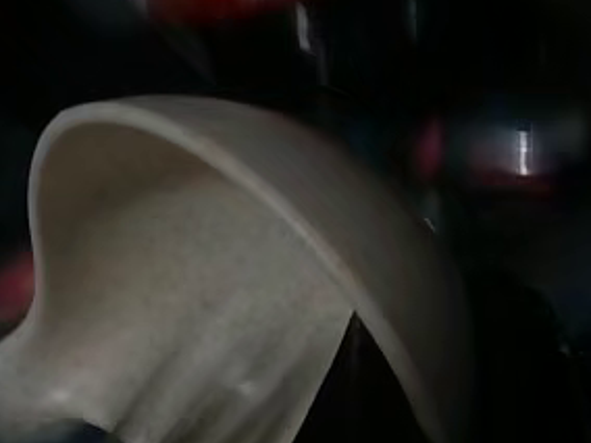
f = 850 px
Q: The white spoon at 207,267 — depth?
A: The camera is 5.0 in from the white spoon at 207,267.
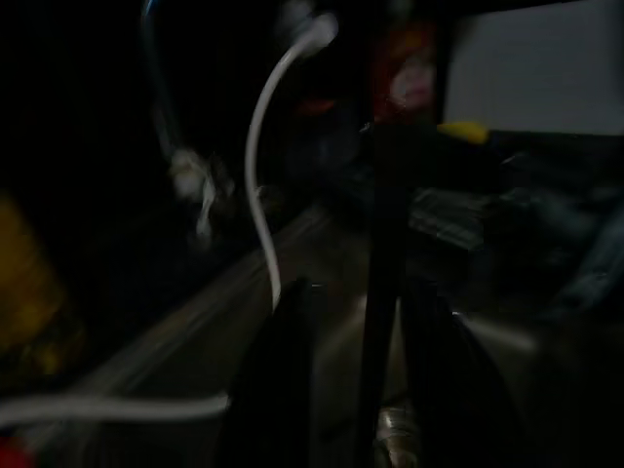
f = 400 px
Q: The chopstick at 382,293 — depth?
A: The camera is 4.2 in from the chopstick at 382,293.
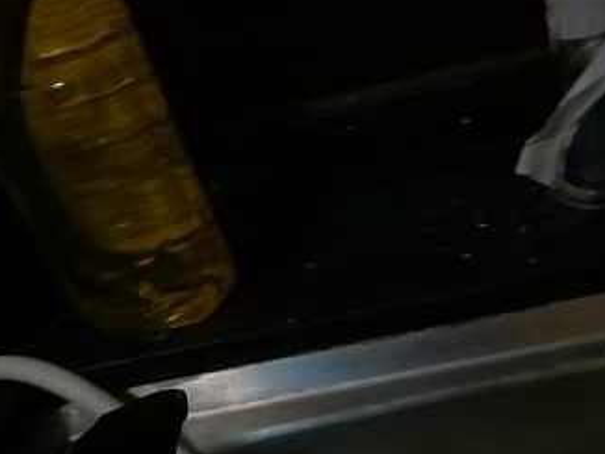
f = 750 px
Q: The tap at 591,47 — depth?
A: The camera is 10.9 in from the tap at 591,47.
